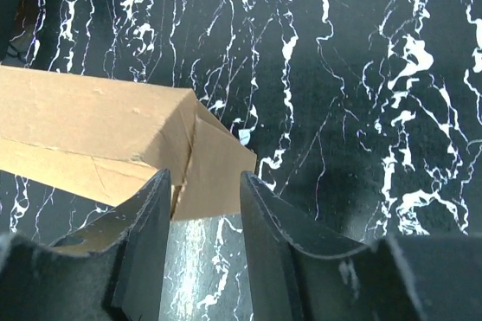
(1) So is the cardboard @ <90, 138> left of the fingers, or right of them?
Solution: left
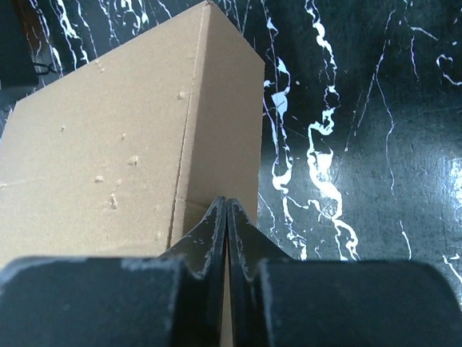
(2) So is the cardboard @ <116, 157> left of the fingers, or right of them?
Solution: left
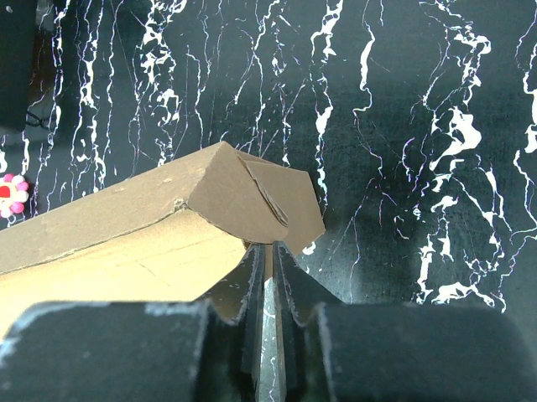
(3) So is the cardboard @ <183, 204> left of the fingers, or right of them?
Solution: left
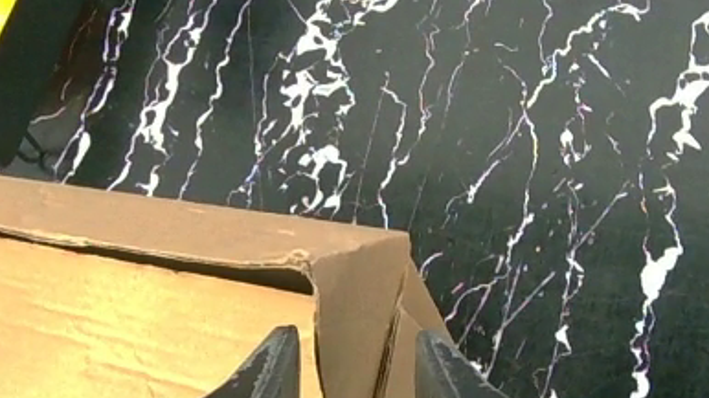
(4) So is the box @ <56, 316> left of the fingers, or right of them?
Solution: left
